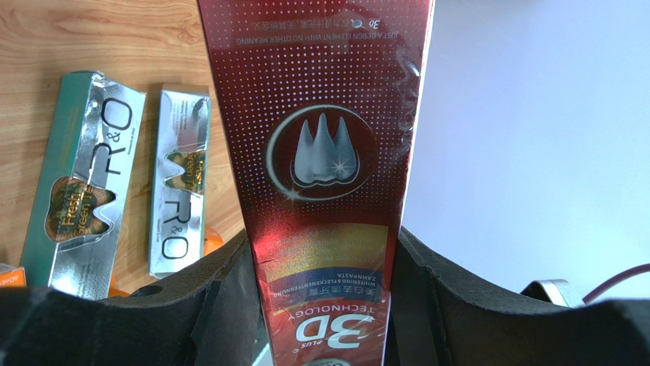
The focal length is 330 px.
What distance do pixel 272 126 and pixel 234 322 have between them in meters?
0.053

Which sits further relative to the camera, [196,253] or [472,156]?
[472,156]

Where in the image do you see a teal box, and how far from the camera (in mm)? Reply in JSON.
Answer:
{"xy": [72, 198], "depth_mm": 245}

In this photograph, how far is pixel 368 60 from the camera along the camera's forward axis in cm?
7.9

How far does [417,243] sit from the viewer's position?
0.364 ft

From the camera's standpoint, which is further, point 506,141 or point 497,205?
point 497,205

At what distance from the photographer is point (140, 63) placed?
328 mm

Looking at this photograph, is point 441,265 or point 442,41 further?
point 442,41

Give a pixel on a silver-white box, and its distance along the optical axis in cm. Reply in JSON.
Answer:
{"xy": [179, 179], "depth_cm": 33.8}

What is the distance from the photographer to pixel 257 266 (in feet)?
0.368

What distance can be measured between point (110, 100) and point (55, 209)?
0.092 m

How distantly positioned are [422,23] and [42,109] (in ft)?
0.999

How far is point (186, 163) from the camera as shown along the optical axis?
0.339 m

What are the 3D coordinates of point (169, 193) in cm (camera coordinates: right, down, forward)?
(-16.3, 0.8, 33.3)

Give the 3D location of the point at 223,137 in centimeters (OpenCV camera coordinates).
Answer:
(-14.6, -6.7, 45.4)

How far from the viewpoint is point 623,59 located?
1.945ft

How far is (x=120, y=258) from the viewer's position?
32.5 cm

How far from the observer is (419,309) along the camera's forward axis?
92 millimetres
